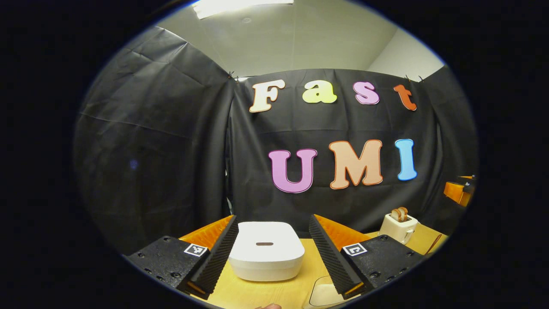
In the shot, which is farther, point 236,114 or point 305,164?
point 236,114

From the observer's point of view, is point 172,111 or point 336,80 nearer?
point 172,111

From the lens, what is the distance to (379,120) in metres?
0.69

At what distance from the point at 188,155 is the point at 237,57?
1513 millimetres

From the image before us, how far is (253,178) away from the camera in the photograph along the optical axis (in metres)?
0.92

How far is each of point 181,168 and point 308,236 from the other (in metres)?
0.90

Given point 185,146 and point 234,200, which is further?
point 234,200

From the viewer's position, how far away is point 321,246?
3.51 inches

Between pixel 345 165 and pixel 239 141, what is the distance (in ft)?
2.43

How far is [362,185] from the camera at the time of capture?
69.5 centimetres

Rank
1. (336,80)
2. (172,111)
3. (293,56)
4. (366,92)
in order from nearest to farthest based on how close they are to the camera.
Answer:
(172,111)
(366,92)
(336,80)
(293,56)

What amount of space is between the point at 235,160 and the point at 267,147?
246 millimetres

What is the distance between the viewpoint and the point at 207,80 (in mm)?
719

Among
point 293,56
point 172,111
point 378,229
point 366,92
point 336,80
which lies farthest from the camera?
point 293,56

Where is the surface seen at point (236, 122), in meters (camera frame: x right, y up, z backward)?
(-0.290, 0.299, -0.995)

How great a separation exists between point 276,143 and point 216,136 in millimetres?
417

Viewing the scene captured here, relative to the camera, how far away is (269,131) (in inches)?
37.05

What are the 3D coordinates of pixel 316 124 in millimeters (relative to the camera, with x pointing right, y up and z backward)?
(270, 235, -832)

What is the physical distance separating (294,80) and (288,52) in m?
0.88

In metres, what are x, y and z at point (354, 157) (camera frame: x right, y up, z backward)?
(0.478, -0.006, -0.729)

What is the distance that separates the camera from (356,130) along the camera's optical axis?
74.4 centimetres

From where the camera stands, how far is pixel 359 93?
752 mm

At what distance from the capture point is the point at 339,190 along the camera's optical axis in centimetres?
74.2
